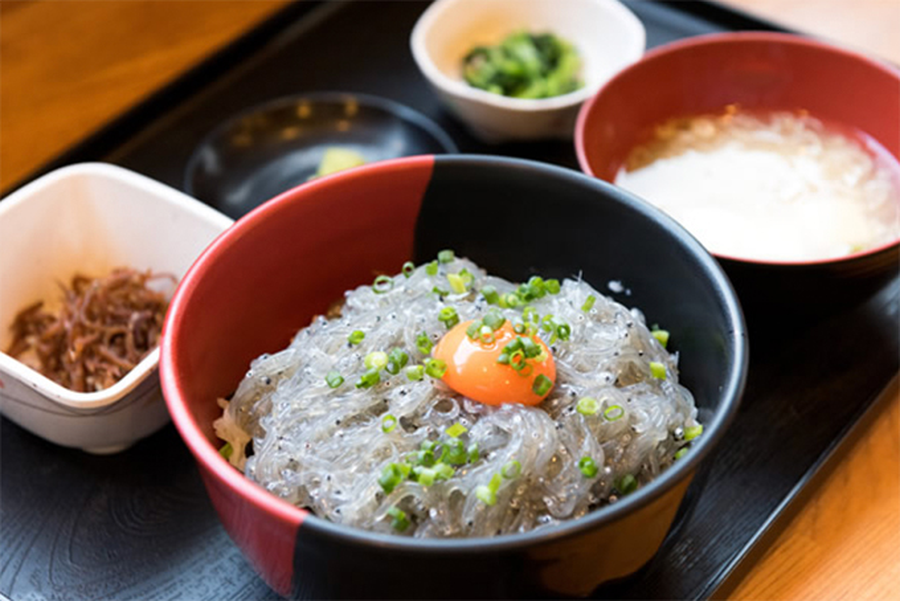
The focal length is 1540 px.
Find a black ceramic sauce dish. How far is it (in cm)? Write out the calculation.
Pixel: (301, 146)
Edges: (187, 172), (425, 117)
Size in pixels = √((425 − 187)² + (172 − 117)²) = 244 px
Real size ≈ 9.3 cm
Depth = focal length × real size / size in pixels = 1540 × 9.3 / 244 = 58.7 cm
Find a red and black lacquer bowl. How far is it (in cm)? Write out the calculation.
Pixel: (498, 240)
Edges: (160, 375), (744, 331)
Size in pixels = √((744 − 160)² + (375 − 331)²) = 586 px
Real size ≈ 16.8 cm
Depth = focal length × real size / size in pixels = 1540 × 16.8 / 586 = 44.2 cm
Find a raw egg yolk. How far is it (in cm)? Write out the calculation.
Pixel: (487, 369)
Edges: (434, 351), (552, 387)
Size in pixels = √((552 − 434)² + (387 − 351)²) = 123 px
Real size ≈ 3.3 cm
Depth = focal length × real size / size in pixels = 1540 × 3.3 / 123 = 41.3 cm
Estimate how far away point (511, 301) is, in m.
0.442
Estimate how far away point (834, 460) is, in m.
0.470
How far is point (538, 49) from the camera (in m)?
0.622
